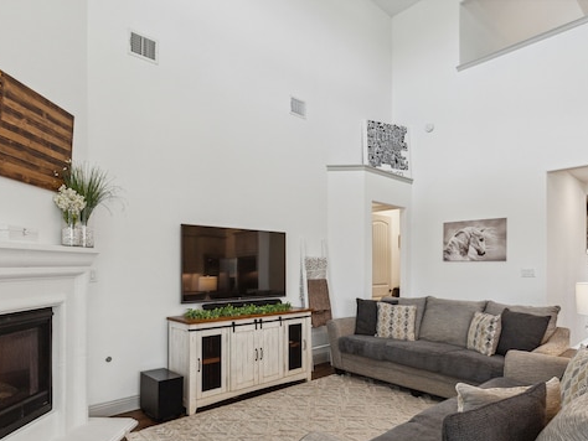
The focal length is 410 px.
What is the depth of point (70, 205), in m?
2.91
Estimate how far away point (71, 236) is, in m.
2.93
